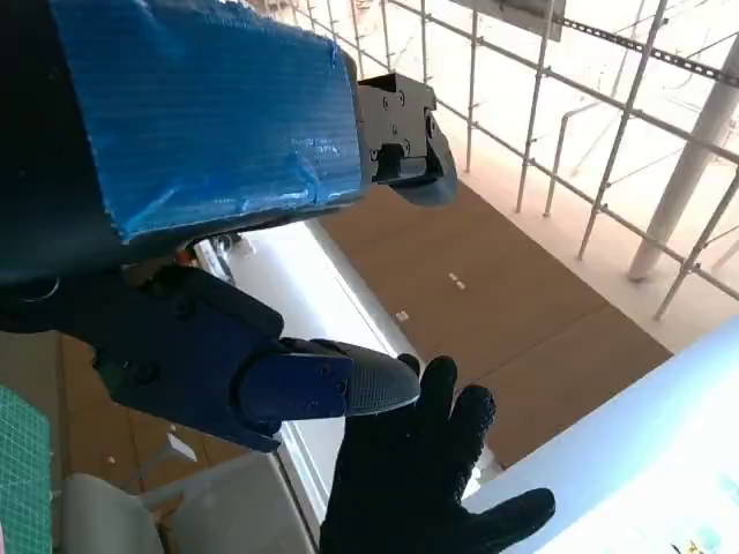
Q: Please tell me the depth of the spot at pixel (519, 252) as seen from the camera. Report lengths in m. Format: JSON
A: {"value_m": 2.46}
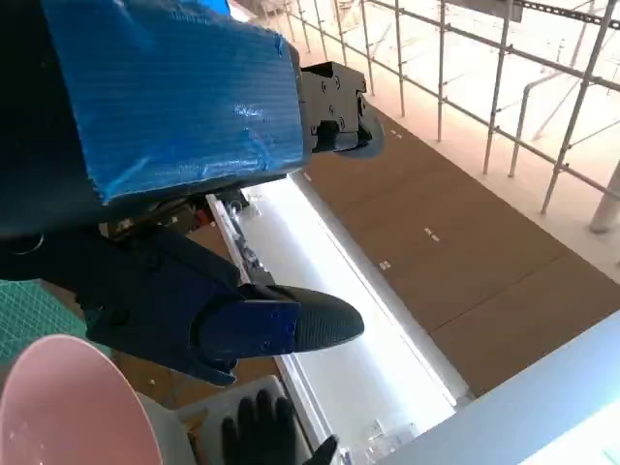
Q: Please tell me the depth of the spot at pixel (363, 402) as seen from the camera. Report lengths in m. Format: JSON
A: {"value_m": 1.93}
